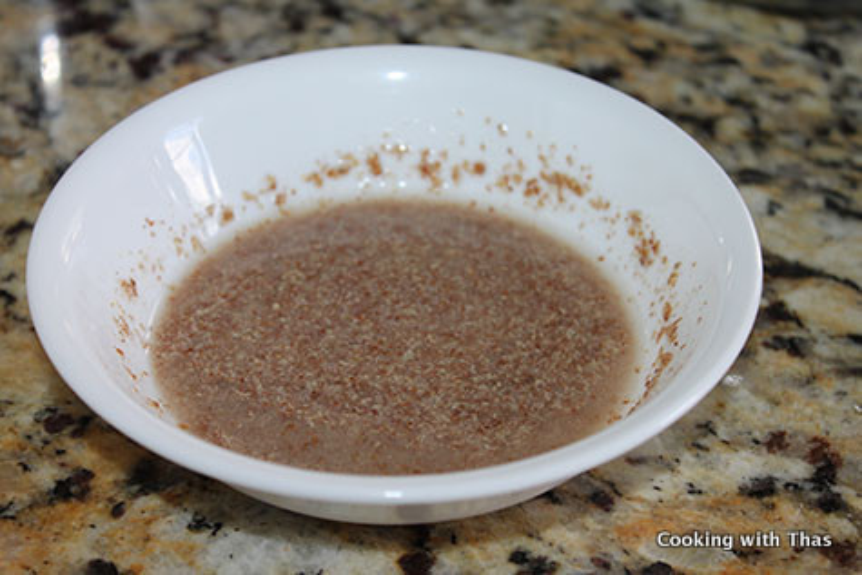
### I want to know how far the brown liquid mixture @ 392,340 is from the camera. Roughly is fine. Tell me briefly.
Somewhere near 33 centimetres.

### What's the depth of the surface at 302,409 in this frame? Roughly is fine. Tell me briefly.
32 centimetres, roughly.

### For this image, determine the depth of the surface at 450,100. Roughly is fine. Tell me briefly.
Depth: 38 centimetres.

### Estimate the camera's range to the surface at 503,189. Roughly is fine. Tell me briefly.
Looks like 38 centimetres.

